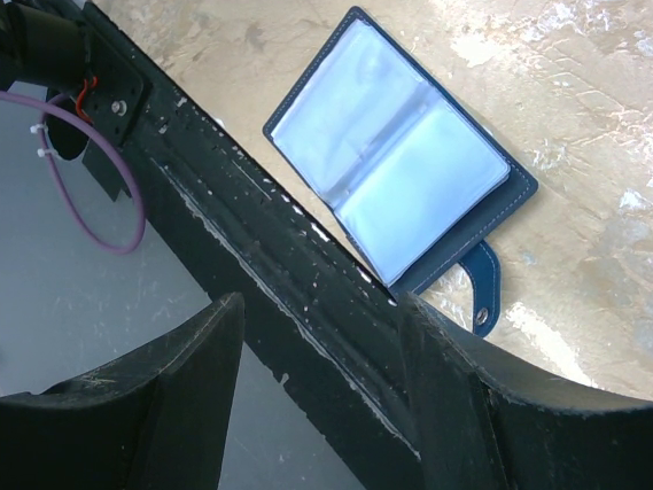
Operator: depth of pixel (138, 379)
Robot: 76 mm
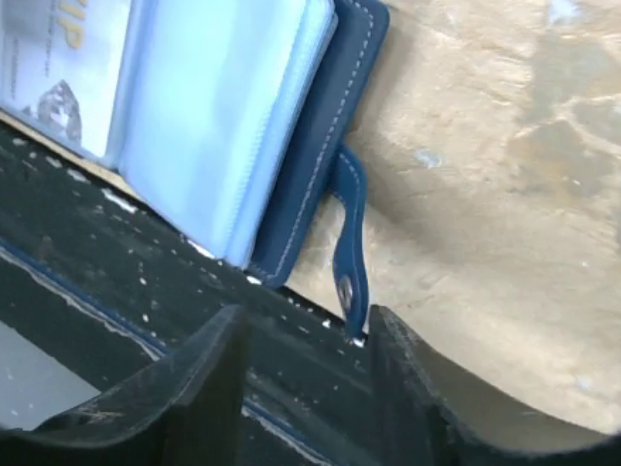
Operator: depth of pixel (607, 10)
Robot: 140 mm
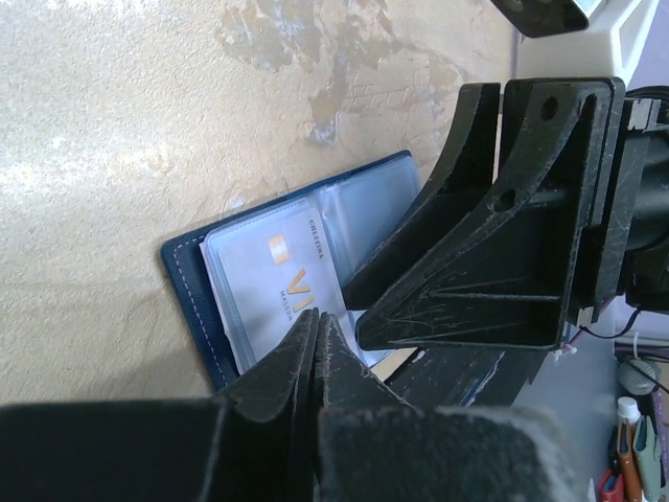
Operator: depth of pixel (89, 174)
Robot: 125 mm
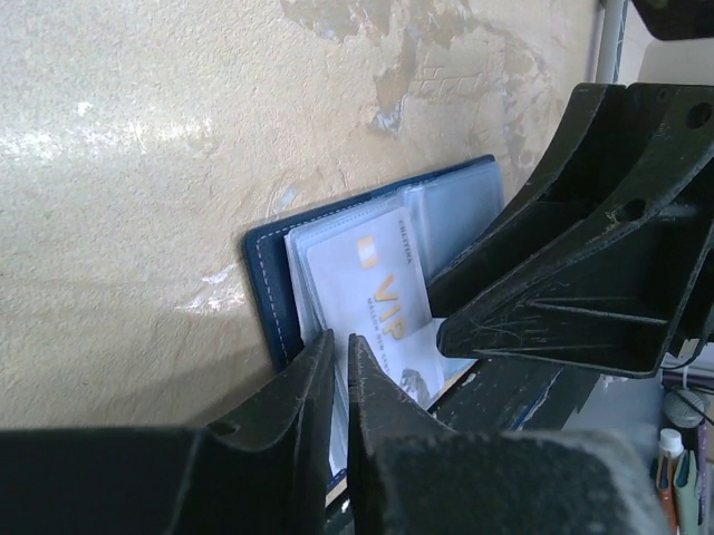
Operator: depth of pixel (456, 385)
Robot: 236 mm
